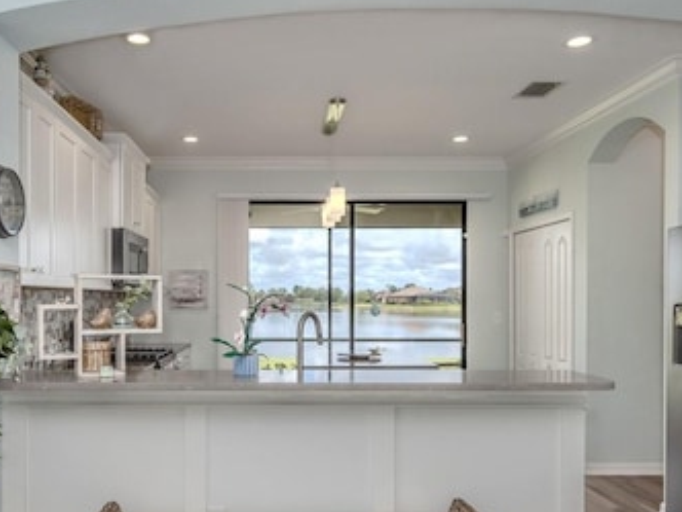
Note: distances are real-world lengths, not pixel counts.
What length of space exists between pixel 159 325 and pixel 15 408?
28.6 inches

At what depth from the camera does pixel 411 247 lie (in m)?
7.31

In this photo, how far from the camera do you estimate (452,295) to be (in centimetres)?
730

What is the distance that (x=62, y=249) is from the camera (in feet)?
13.6

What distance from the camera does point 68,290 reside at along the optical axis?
4598 mm

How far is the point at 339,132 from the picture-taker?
6066mm

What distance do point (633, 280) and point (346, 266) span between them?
2859 millimetres

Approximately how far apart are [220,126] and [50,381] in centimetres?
339

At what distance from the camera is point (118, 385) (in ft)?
8.85

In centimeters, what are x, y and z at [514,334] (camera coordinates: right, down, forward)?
(166, 75, 687)

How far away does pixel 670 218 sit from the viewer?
437cm

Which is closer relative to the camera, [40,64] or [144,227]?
[40,64]

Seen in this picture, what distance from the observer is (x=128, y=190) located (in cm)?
554

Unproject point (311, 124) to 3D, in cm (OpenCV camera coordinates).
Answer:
(-22, -100, 578)

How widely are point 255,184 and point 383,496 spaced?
183 inches

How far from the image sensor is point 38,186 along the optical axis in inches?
147

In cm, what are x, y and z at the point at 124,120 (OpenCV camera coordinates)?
(-160, -98, 559)

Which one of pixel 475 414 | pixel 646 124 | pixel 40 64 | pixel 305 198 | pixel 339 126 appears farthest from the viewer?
pixel 305 198

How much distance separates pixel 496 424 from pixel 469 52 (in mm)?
2185

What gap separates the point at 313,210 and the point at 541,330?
251 cm

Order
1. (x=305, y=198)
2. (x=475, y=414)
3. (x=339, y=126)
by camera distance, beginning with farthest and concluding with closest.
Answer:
(x=305, y=198) → (x=339, y=126) → (x=475, y=414)

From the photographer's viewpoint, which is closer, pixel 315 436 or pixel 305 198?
pixel 315 436

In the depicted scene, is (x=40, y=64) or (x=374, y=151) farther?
(x=374, y=151)
